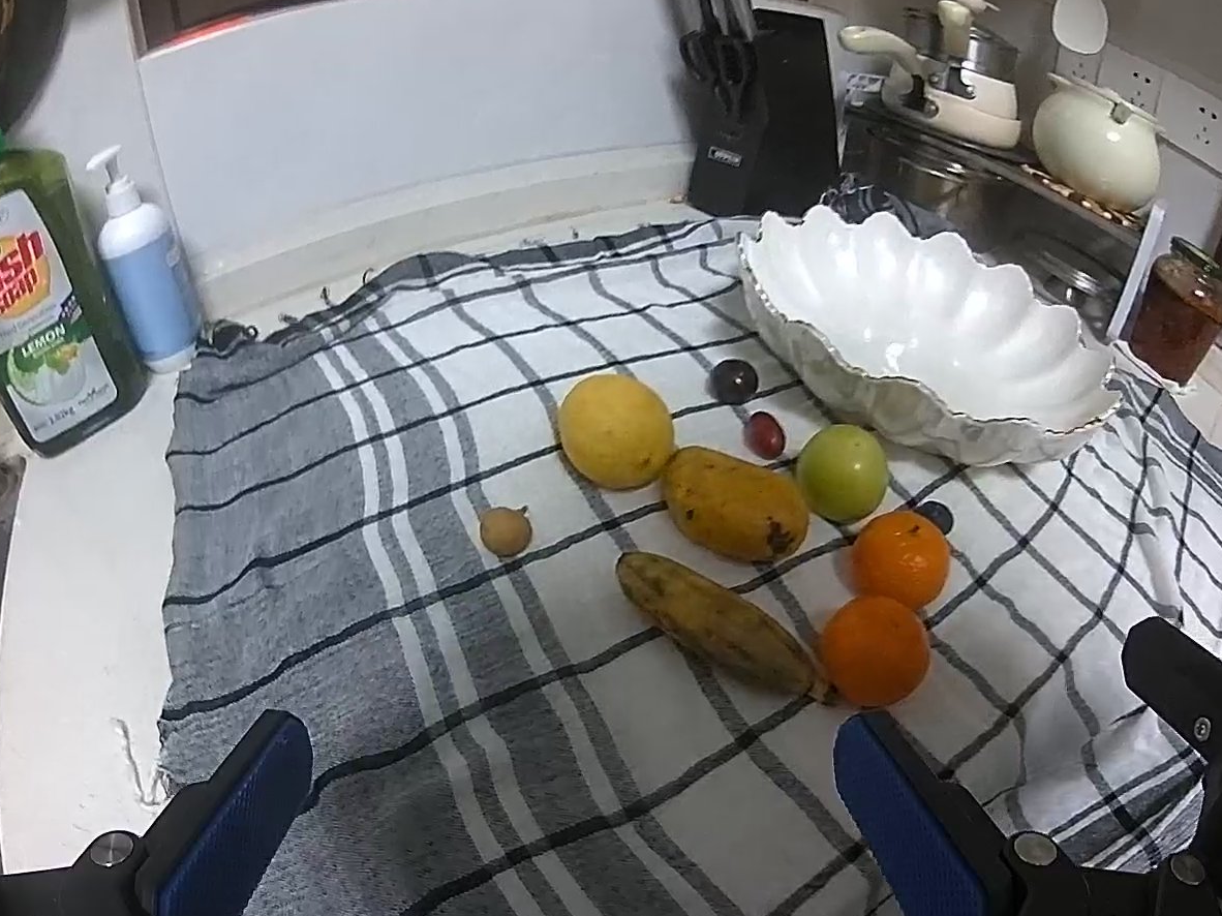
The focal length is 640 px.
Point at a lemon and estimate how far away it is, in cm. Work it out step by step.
Pixel: (611, 422)
Edges: (558, 432), (673, 432)
Size in pixels = 673 - 558 = 115 px
Actual size ≈ 5.5 cm
Depth = focal length × actual size / size in pixels = 640 × 5.5 / 115 = 30.6 cm
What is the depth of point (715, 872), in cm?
19.8
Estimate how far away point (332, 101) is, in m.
0.405
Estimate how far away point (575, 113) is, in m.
0.521
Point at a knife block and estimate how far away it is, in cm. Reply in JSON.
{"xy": [772, 155], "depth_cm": 52.0}
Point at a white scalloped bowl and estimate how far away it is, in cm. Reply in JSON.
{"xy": [933, 346], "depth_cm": 42.4}
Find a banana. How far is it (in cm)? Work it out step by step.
Pixel: (721, 627)
Edges: (707, 661), (743, 598)
Size in pixels = √((743 - 707)² + (661 - 598)²) = 73 px
Actual size ≈ 2.9 cm
Depth = focal length × actual size / size in pixels = 640 × 2.9 / 73 = 25.4 cm
